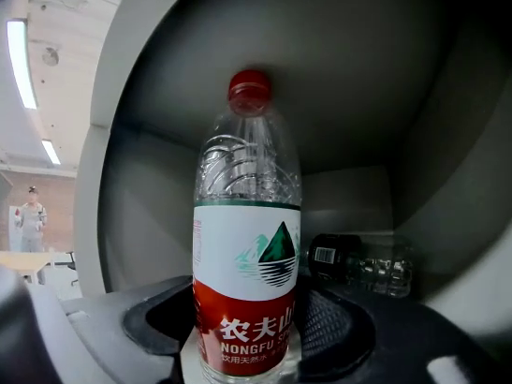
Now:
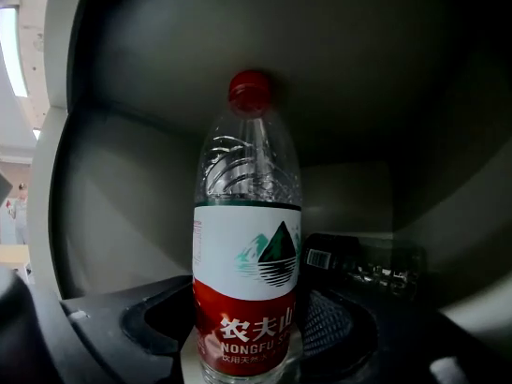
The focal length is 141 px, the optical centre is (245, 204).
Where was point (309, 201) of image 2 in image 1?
[315, 205]
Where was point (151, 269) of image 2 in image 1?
[179, 267]
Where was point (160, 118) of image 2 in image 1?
[186, 137]
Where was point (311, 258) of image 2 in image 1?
[318, 255]
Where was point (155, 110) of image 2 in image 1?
[182, 130]
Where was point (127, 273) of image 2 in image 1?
[159, 271]
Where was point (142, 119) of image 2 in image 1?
[169, 137]
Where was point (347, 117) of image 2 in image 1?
[345, 132]
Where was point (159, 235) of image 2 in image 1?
[186, 238]
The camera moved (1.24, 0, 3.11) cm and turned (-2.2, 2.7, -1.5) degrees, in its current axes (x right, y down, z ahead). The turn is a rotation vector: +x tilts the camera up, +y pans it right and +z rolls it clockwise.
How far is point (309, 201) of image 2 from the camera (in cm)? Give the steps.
Match in image 1: (315, 205)
Lens distortion: small
Corrected for the turn = (315, 205) rotated by (2.2, -2.7, 1.5) degrees = (307, 201)
Shift in x = 307 - 309 = -2 px, too small to triangulate
Depth ~ 29.7 cm
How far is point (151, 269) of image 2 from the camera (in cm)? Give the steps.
Match in image 1: (179, 267)
Lens distortion: too large to triangulate
Depth ~ 14.9 cm
